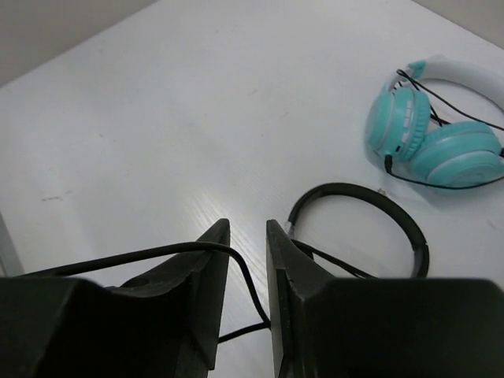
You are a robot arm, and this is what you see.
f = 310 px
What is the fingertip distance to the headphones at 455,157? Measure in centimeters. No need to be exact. Around 26 centimeters.
